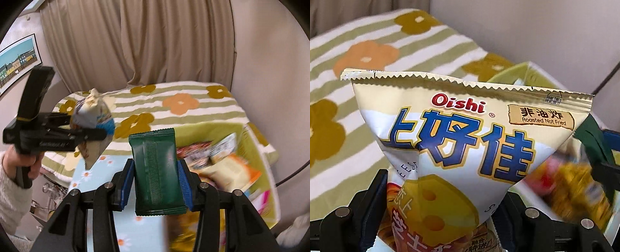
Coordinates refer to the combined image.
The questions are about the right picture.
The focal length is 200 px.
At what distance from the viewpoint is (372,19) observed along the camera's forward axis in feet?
3.012

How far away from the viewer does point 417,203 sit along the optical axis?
73 mm

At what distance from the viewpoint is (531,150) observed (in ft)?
0.230

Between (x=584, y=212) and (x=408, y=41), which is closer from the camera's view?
(x=584, y=212)

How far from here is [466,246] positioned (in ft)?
0.298

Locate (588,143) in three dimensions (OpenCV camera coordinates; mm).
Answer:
(100, 14, 137)

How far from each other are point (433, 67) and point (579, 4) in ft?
2.276

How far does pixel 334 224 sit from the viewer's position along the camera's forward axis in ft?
0.188

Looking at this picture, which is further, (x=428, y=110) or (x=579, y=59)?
(x=579, y=59)

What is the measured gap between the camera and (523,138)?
2.81 inches

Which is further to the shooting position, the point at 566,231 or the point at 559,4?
the point at 559,4

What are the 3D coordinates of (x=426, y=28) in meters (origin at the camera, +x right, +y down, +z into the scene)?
(-0.193, -0.524, 0.955)

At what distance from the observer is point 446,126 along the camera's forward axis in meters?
0.072

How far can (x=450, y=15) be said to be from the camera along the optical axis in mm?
1166

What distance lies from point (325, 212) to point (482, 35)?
3.738 feet

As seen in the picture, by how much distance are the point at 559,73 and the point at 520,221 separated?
0.952 metres

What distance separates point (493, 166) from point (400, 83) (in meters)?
0.052
